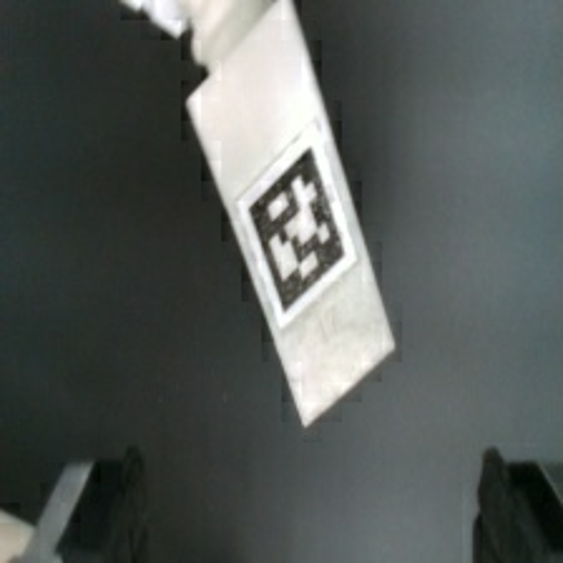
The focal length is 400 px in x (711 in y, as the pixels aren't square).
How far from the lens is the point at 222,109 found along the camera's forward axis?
0.10m

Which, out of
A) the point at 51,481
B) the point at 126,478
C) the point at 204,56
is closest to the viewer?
the point at 126,478

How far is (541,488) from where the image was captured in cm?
7.2

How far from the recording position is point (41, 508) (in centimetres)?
16.0

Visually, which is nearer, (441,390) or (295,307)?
(295,307)

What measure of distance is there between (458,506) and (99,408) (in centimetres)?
14.5

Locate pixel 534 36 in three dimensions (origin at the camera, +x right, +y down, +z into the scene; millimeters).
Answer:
(83, -45, 132)

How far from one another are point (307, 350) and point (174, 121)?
63 millimetres

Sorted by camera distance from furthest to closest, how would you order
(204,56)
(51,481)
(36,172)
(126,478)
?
(51,481), (36,172), (204,56), (126,478)

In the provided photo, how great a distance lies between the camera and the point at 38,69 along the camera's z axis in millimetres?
130

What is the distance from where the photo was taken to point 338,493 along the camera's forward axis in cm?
16.2

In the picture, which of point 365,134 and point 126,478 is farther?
point 365,134

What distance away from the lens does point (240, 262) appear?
14.4cm

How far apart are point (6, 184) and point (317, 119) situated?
0.358 feet

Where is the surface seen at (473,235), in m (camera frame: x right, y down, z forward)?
(0.068, -0.009, 0.144)

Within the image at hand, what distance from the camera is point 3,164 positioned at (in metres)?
0.14

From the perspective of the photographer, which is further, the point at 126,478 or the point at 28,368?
the point at 28,368

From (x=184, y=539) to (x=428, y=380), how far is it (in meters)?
0.10

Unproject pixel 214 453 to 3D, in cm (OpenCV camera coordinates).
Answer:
(-2.8, 3.9, 15.7)

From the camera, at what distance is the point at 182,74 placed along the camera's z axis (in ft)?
0.43

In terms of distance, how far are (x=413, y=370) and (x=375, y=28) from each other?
7.2 cm

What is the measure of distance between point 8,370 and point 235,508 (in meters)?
0.09

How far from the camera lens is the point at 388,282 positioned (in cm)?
14.6
